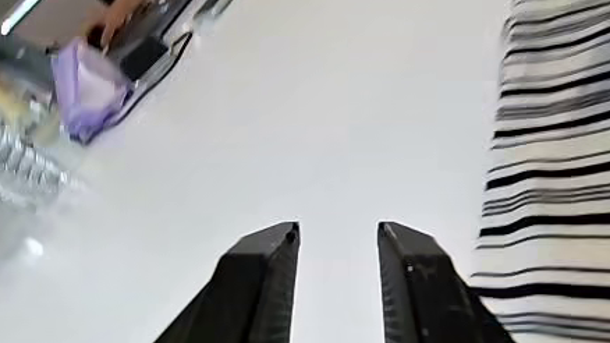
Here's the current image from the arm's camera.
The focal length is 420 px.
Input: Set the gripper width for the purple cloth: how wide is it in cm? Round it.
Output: ~11 cm
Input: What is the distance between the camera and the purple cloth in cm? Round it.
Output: ~60 cm
